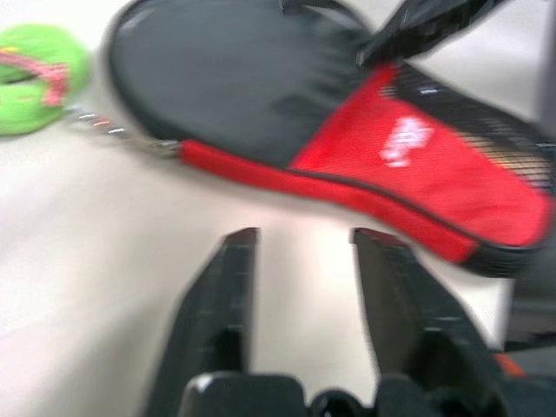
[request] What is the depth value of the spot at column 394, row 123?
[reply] Close to 18.3 cm.
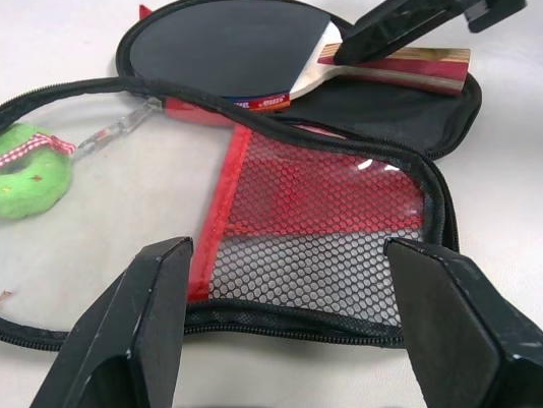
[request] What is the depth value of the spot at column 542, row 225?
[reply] Close to 20.4 cm.
